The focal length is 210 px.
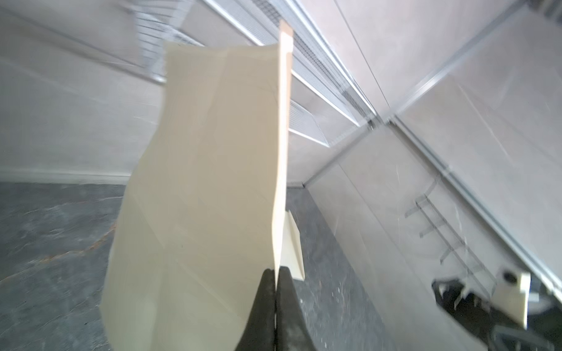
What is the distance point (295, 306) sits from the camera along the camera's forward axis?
2.97 inches

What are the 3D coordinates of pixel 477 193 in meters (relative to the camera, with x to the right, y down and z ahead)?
(0.649, 0.053, 0.704)

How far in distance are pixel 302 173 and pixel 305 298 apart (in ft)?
1.561

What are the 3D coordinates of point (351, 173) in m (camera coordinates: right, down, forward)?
(0.318, -0.013, 0.943)

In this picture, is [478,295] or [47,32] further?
[478,295]

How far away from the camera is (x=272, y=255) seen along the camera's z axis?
8.9cm

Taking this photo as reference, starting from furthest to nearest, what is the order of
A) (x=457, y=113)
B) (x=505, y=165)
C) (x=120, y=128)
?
(x=457, y=113) > (x=505, y=165) > (x=120, y=128)

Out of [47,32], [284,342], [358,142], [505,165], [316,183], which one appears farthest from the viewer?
[316,183]

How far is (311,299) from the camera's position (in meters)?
0.594

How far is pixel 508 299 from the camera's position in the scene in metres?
0.387

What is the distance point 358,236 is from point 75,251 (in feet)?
2.938

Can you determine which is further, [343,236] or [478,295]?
[343,236]

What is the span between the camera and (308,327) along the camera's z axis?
1.749 ft

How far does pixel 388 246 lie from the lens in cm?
85.1

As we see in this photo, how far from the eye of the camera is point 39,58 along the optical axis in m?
0.225

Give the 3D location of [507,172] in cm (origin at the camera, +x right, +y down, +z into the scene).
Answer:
(70.8, -0.9, 66.5)

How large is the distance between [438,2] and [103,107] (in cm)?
72.2

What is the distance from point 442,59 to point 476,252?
24.36 inches

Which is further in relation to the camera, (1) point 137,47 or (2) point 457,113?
(2) point 457,113

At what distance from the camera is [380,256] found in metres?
0.867

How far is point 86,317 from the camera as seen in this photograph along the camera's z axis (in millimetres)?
276

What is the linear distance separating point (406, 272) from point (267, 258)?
3.019ft
